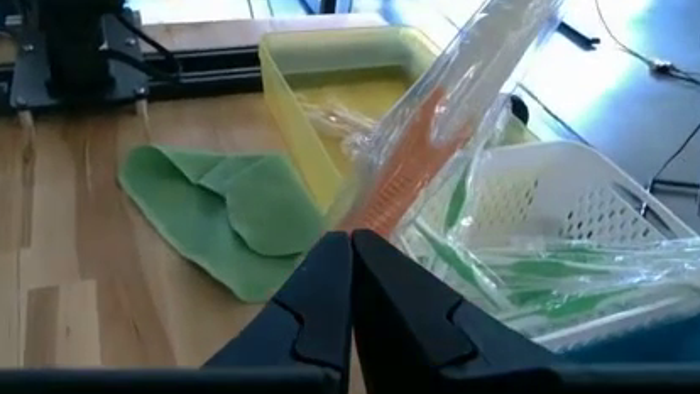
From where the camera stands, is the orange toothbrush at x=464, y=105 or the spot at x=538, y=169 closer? the orange toothbrush at x=464, y=105
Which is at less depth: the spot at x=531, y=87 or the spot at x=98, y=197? the spot at x=98, y=197
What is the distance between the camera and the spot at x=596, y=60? about 275.7 cm
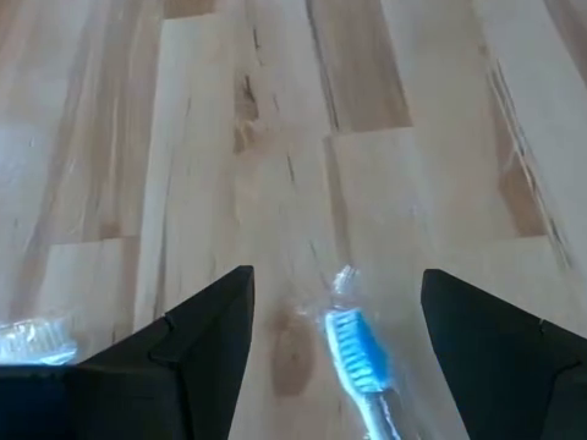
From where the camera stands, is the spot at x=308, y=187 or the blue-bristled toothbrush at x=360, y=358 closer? the blue-bristled toothbrush at x=360, y=358
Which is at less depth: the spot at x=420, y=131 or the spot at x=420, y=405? the spot at x=420, y=405
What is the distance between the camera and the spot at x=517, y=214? about 16.7 cm
